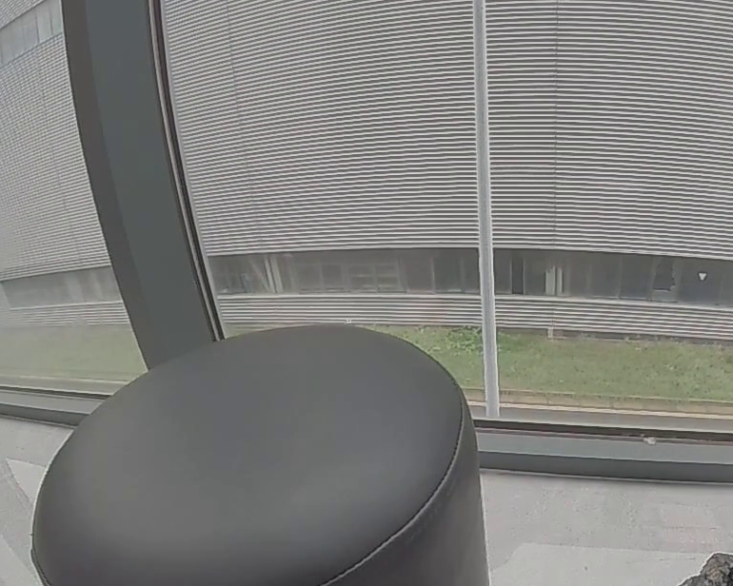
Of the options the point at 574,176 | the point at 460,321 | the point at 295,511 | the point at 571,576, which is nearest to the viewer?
the point at 295,511

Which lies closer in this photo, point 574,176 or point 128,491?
point 128,491

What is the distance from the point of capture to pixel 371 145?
33.12 inches

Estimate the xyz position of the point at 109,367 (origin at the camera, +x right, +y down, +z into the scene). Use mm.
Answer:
(-679, 167, 1287)

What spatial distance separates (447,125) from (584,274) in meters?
0.326

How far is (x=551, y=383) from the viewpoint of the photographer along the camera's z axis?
0.855 metres

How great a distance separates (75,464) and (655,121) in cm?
79.8

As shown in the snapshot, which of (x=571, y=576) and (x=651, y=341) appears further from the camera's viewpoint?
(x=651, y=341)

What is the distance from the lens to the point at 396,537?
9.74 inches

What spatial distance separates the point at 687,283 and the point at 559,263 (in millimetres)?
218

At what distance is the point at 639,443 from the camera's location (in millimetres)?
794

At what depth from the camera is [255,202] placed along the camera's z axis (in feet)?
3.157

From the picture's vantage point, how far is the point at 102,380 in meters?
1.320

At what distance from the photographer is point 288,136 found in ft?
2.927

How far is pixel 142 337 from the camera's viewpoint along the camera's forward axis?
97.2 centimetres

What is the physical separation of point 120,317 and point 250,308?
0.383 m

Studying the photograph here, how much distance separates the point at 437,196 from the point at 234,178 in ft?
1.277

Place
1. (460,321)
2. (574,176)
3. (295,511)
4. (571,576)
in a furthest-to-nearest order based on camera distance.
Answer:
(460,321) → (574,176) → (571,576) → (295,511)

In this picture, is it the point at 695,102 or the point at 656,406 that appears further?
the point at 656,406

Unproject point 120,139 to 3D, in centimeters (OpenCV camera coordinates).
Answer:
(-42.8, -26.9, 85.6)

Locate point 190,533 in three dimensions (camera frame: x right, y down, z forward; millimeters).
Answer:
(-106, 128, 263)

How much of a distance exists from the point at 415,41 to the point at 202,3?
1.335 feet

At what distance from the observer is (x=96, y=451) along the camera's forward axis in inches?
13.83
